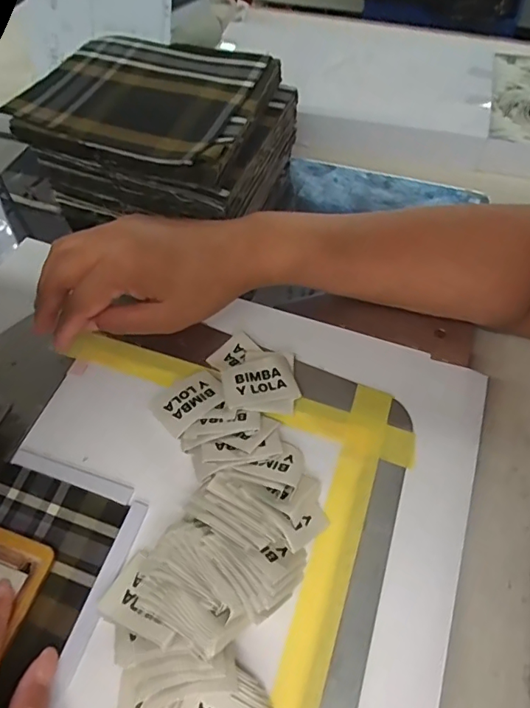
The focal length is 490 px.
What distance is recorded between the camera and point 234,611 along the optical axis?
24.7cm

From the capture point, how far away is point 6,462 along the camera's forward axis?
1.049 ft

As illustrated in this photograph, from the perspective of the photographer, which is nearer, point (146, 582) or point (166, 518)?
point (146, 582)

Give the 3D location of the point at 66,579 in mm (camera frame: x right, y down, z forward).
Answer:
(-112, 127, 282)

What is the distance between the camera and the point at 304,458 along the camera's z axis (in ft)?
1.025

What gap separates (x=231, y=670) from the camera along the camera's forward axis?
244 mm

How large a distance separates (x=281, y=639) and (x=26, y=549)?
0.151 metres

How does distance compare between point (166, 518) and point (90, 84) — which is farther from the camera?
point (90, 84)

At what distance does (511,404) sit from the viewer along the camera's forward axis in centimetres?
35.3

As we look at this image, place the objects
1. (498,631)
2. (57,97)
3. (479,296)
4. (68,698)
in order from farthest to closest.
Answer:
(57,97)
(479,296)
(498,631)
(68,698)

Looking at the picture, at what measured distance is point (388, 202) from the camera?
0.448 metres

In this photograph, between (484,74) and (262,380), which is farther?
(484,74)

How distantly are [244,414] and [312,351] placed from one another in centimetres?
7.5

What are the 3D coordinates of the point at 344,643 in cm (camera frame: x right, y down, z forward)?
(4.3, 15.4, 26.6)

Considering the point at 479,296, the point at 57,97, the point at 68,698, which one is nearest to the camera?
the point at 68,698

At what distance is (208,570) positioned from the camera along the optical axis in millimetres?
260

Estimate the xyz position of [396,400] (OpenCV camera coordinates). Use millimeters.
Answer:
(90, 32, 338)

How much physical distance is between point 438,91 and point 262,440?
626 millimetres

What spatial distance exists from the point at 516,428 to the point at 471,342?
0.070 metres

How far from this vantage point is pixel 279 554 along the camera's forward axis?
27.5 centimetres

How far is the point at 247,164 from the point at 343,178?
0.135 meters

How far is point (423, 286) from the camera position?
0.332 meters

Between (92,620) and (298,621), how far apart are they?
0.111 meters
